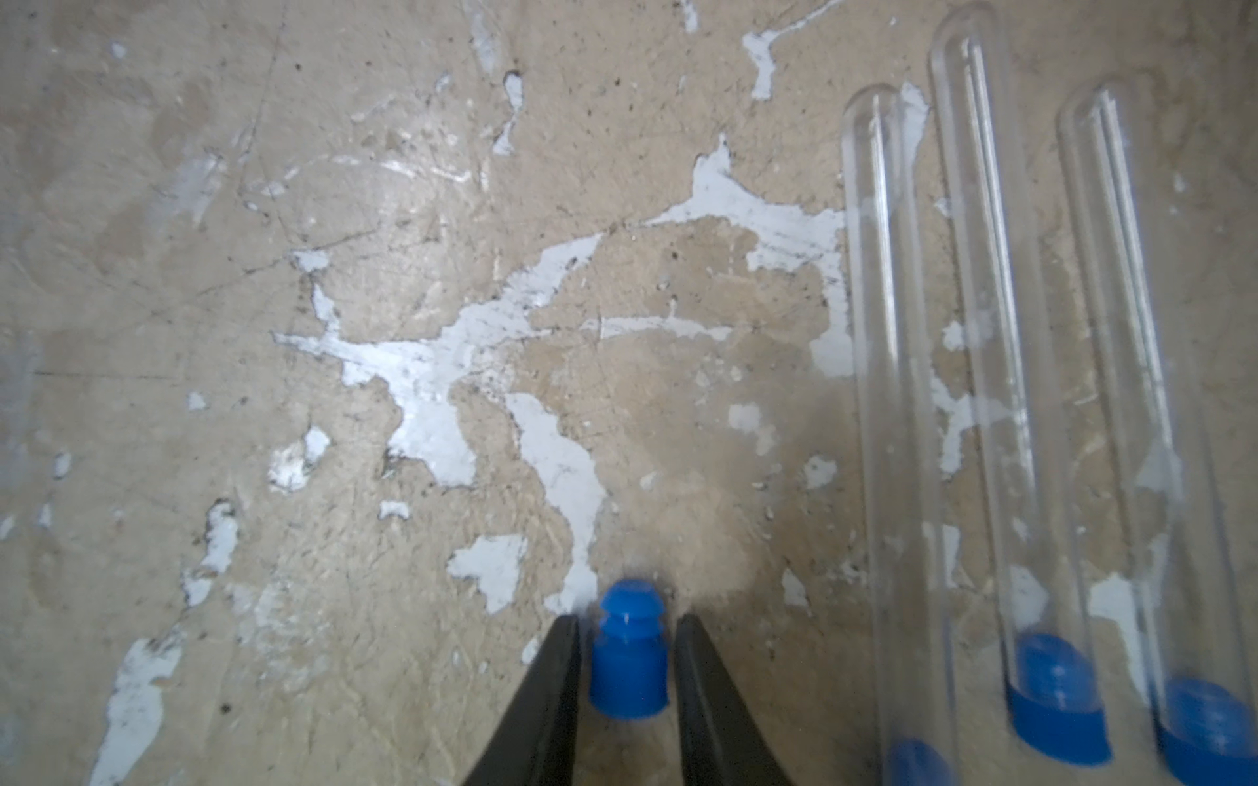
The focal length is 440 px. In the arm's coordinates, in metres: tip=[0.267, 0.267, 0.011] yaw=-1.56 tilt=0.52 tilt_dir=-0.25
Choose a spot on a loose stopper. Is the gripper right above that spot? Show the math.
Loose stopper: at (629, 654)
Going straight down, the gripper lands at: (629, 643)
Gap right in the picture ≈ -0.001 m
Gap up in the picture ≈ 0.002 m
Picture right, in the arm's axes = (cos(yaw), sin(yaw)) = (cos(-1.56), sin(-1.56)) = (0.011, -1.000)
Picture up, in the arm's axes = (-sin(yaw), cos(yaw)) = (1.000, 0.011)
Move = gap right × picture right + gap up × picture up = -0.001 × (0.011, -1.000) + 0.002 × (1.000, 0.011) = (0.002, 0.001) m
Goal = tip + move = (0.267, 0.267) + (0.002, 0.001) = (0.269, 0.268) m
Distance to move = √(0.002² + 0.001²) = 0.002 m
Lined up (within 0.02 m)? 0.002 < 0.02, so yes
